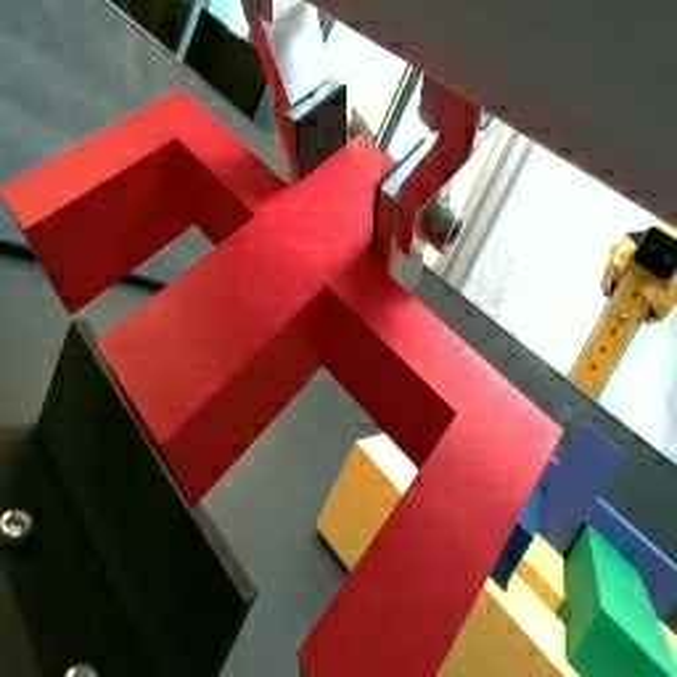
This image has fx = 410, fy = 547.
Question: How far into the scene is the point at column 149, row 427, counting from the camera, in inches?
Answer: 4

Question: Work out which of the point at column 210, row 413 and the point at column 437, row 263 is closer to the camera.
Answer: point at column 210, row 413

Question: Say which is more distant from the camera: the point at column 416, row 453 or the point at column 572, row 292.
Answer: point at column 572, row 292

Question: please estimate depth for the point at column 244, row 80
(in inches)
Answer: 78

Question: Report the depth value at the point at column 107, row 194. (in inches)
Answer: 5

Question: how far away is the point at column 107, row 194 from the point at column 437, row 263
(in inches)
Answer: 21

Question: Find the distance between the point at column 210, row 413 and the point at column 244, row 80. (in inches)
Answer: 84

